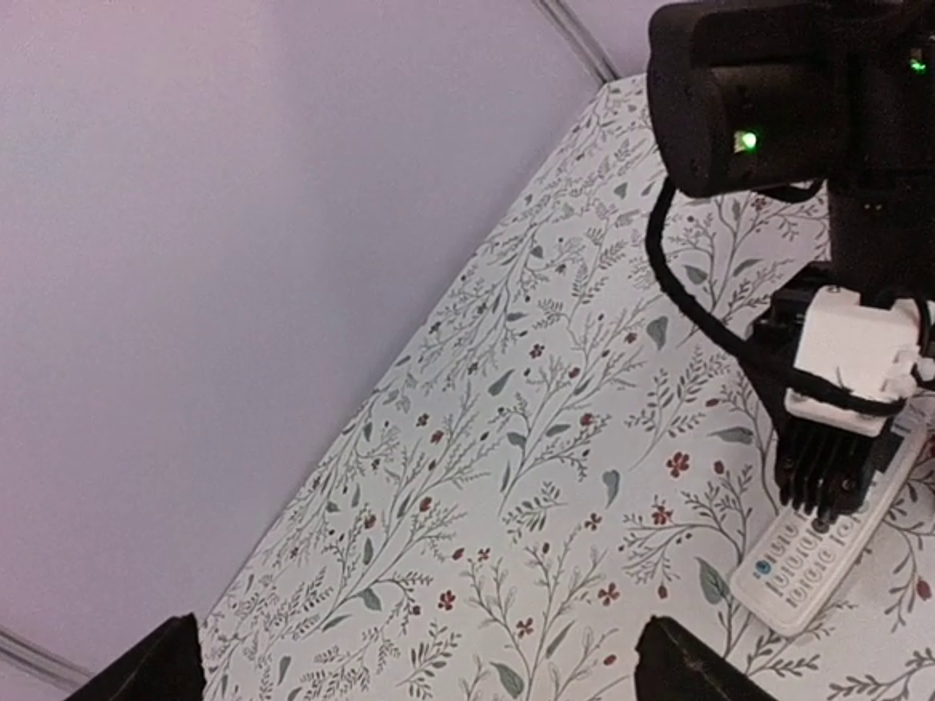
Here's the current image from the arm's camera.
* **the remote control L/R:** right
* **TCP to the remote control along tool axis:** 88 mm
